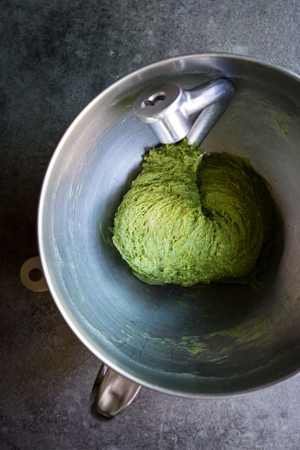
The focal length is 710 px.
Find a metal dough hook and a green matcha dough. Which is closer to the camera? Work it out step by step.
Metal dough hook: pixel (183, 110), depth ≈ 52.5 cm
Green matcha dough: pixel (192, 216), depth ≈ 59.2 cm
Depths: 52.5 < 59.2
Closer to the camera: metal dough hook
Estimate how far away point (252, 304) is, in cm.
59.8
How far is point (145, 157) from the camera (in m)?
0.60
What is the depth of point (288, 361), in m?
0.54
